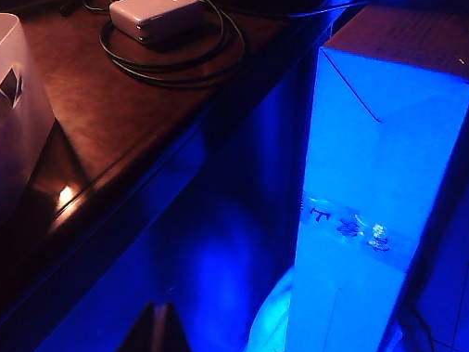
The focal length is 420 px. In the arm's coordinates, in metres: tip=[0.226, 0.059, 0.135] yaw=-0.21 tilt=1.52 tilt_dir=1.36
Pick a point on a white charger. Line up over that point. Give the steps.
White charger: at (155, 14)
Going straight down, the gripper lands: below the picture
Gap right in the picture: about -0.049 m
Gap up in the picture: about 0.382 m
Picture right, in the arm's axes = (cos(yaw), sin(yaw)) = (cos(-0.21), sin(-0.21)) = (0.978, -0.208)
Picture up, in the arm's axes = (-sin(yaw), cos(yaw)) = (0.208, 0.978)
Move = gap right * picture right + gap up * picture up = -0.049 * (0.978, -0.208) + 0.382 * (0.208, 0.978) = (0.032, 0.384) m
Goal = tip + move = (0.226, 0.059) + (0.032, 0.384) = (0.258, 0.443) m
Length of the move = sqrt(0.032^2 + 0.384^2) = 0.385 m
Lined up to begin with (within 0.02 m)? 0.385 >= 0.02, so no
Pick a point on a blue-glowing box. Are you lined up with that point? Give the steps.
Blue-glowing box: at (388, 165)
Going straight down, the gripper lands: below the picture
Gap right in the picture: about 0.155 m
Gap up in the picture: about 0.237 m
Picture right, in the arm's axes = (cos(yaw), sin(yaw)) = (cos(-0.21), sin(-0.21)) = (0.978, -0.208)
Picture up, in the arm's axes = (-sin(yaw), cos(yaw)) = (0.208, 0.978)
Move = gap right * picture right + gap up * picture up = 0.155 * (0.978, -0.208) + 0.237 * (0.208, 0.978) = (0.201, 0.200) m
Goal = tip + move = (0.226, 0.059) + (0.201, 0.200) = (0.427, 0.259) m
Length of the move = sqrt(0.201^2 + 0.200^2) = 0.284 m
Lined up (within 0.02 m)? 0.284 >= 0.02, so no
